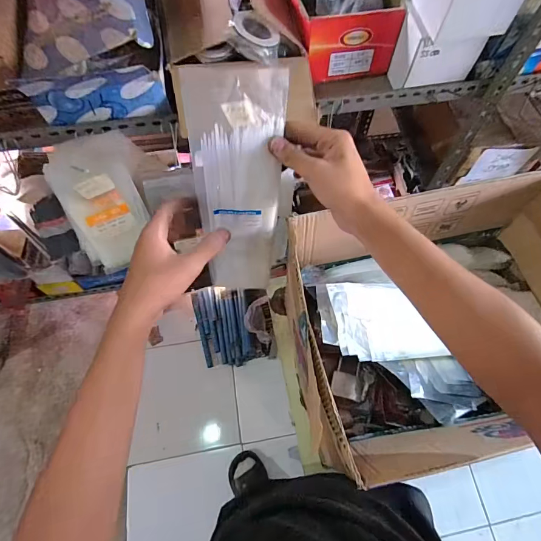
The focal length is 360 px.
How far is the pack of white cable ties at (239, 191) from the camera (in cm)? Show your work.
Opposite edges: (233, 63), (233, 290)
Physical size ≈ 29.4 cm
Size in pixels = 290 − 63 = 227 px
Distance from the camera = focal length × physical size ÷ size in pixels = 360 × 29.4 ÷ 227 = 46.6 cm
